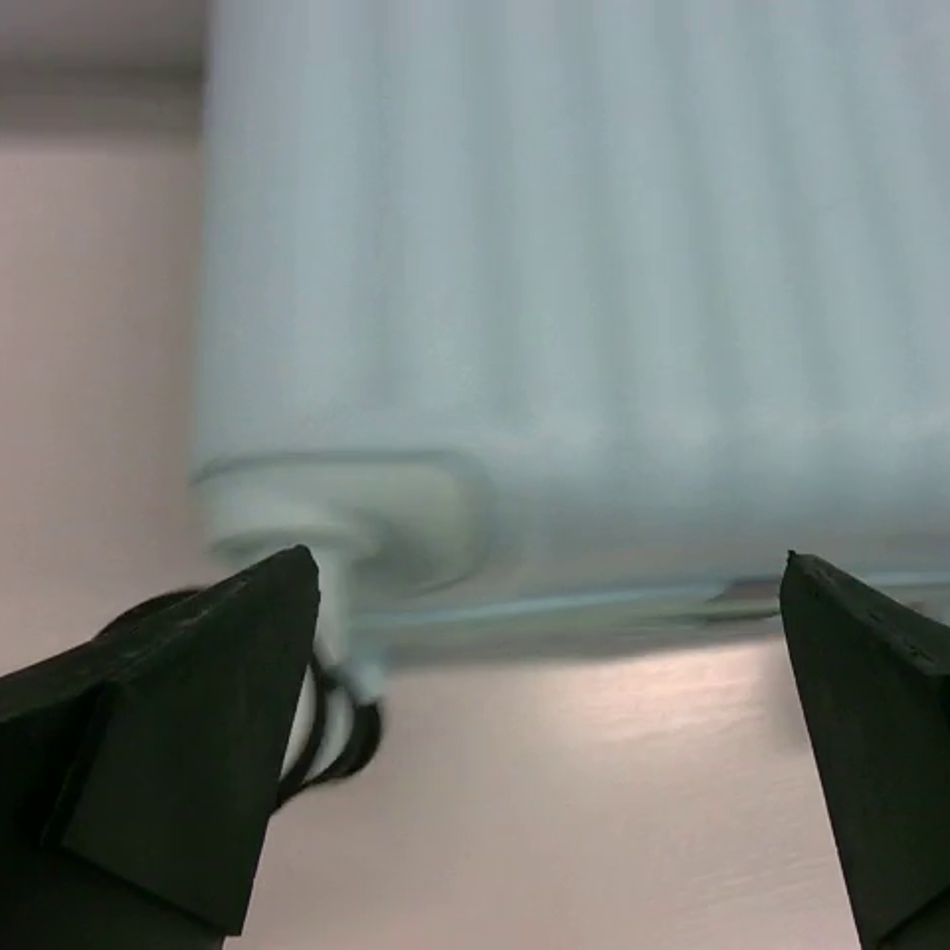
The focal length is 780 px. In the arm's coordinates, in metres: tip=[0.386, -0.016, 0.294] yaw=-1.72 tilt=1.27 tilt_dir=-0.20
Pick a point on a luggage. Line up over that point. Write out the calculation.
Luggage: pixel (610, 301)
Spot straight below the gripper: (479, 716)
Error right in the picture ≈ 0.027 m
Error up in the picture ≈ 0.111 m
Picture right, in the arm's axes = (cos(yaw), sin(yaw)) = (cos(-1.72), sin(-1.72)) = (-0.149, -0.989)
Picture up, in the arm's axes = (-sin(yaw), cos(yaw)) = (0.989, -0.149)
Move = error right × picture right + error up × picture up = 0.027 × (-0.149, -0.989) + 0.111 × (0.989, -0.149) = (0.106, -0.043) m
Goal = tip + move = (0.386, -0.016) + (0.106, -0.043) = (0.492, -0.059) m
Length of the move = √(0.106² + (-0.043)²) = 0.114 m
Lined up already (within 0.02 m)? 0.114 ≥ 0.02, so no
